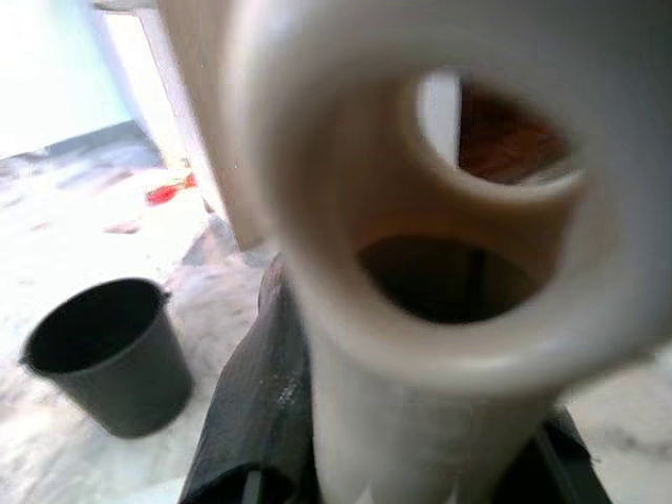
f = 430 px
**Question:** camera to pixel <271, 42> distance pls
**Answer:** 4.1in

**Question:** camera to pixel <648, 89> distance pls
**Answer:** 3.9in

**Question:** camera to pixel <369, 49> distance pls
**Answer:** 3.9in

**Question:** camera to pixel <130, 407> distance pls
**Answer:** 34.0in

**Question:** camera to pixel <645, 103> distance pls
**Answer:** 3.9in

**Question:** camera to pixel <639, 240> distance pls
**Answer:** 2.5in

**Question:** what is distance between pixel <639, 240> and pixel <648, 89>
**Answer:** 2.3in

